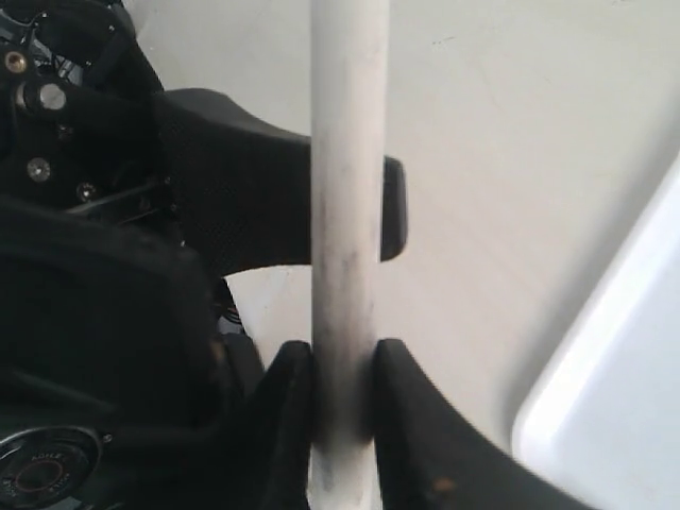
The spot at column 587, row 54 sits 29.7 centimeters from the camera.
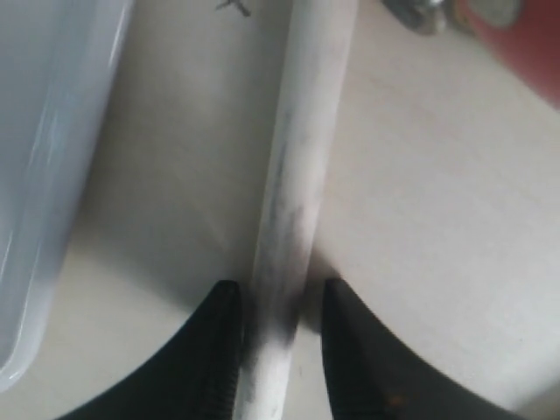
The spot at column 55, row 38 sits 10.5 centimeters from the camera.
